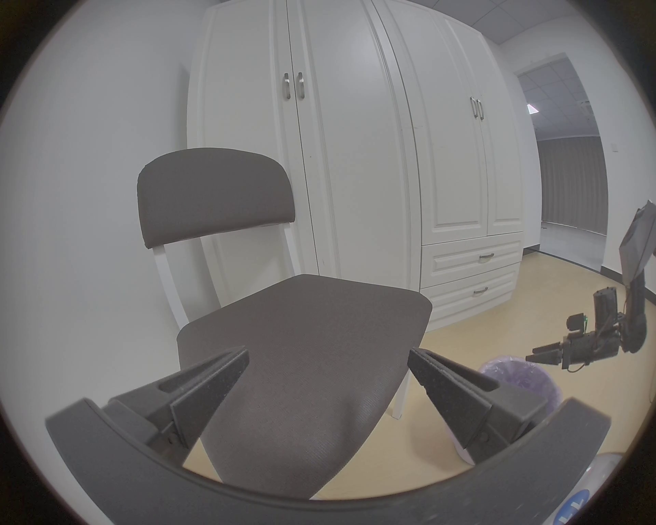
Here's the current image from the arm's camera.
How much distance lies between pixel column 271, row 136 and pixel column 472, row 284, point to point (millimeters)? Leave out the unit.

1046

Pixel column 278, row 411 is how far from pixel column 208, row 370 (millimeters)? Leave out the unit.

121

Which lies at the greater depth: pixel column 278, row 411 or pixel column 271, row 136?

pixel column 271, row 136

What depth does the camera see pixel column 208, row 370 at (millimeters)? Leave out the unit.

60

